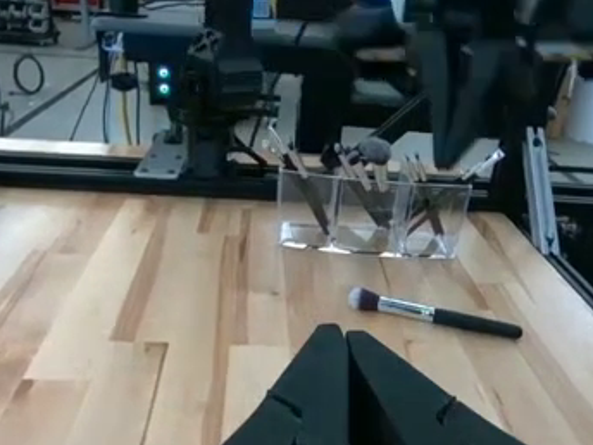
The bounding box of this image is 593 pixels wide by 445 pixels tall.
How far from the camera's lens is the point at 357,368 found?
86 millimetres

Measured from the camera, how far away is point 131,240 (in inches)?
21.46

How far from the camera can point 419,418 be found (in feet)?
0.226

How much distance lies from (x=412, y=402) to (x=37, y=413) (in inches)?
12.62

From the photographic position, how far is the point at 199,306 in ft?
1.471

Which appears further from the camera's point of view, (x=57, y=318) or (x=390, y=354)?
(x=57, y=318)

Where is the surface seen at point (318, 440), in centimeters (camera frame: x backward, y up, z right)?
(-6.3, -2.5, 0.2)

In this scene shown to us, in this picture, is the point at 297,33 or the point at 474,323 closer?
the point at 474,323

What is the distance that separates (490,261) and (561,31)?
282 millimetres

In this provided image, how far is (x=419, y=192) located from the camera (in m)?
0.540

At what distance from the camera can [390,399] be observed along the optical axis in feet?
0.244

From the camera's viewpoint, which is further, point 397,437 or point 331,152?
point 331,152

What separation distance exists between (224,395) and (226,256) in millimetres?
193

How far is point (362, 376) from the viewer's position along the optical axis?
0.083 metres

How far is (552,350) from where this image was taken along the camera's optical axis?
42.6 cm

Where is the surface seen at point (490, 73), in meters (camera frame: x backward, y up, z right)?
(-0.337, 0.089, 0.116)

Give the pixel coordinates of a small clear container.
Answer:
[373, 218]

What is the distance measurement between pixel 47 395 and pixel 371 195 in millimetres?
330
